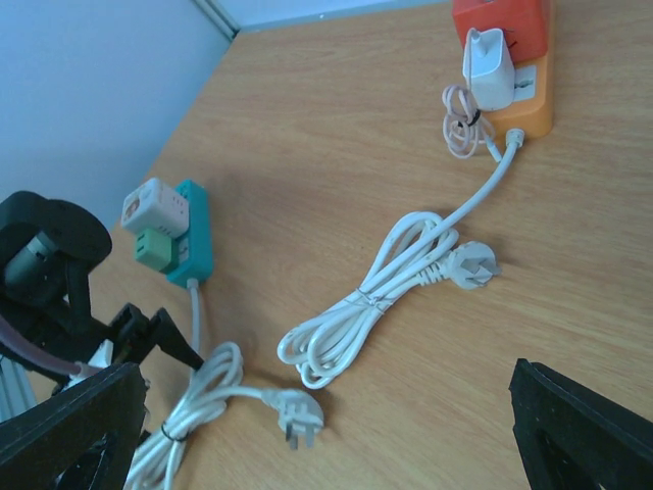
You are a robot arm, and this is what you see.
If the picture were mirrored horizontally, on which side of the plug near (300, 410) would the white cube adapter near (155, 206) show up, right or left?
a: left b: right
b
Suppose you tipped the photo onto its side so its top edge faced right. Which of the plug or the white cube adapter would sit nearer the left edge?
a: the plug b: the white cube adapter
a
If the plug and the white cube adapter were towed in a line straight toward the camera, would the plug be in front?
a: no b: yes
b
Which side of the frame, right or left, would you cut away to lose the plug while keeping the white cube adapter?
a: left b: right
b
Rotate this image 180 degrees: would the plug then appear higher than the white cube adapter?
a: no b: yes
b
